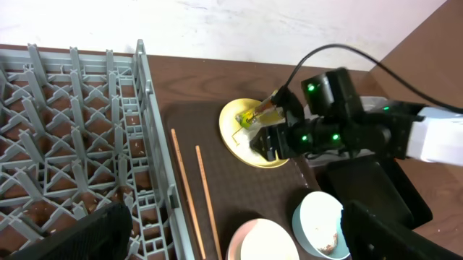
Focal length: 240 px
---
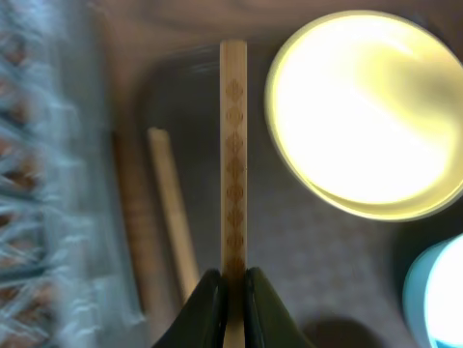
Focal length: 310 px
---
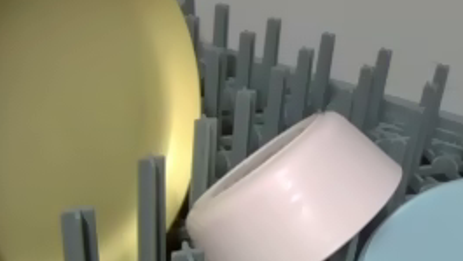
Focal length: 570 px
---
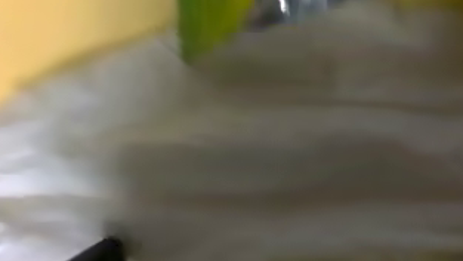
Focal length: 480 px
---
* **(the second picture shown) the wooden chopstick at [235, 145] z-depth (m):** 0.08
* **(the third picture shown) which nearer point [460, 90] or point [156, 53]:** point [156, 53]
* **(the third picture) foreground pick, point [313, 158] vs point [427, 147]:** point [313, 158]
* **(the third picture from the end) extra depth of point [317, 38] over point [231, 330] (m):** 0.19
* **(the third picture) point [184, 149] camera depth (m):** 0.37
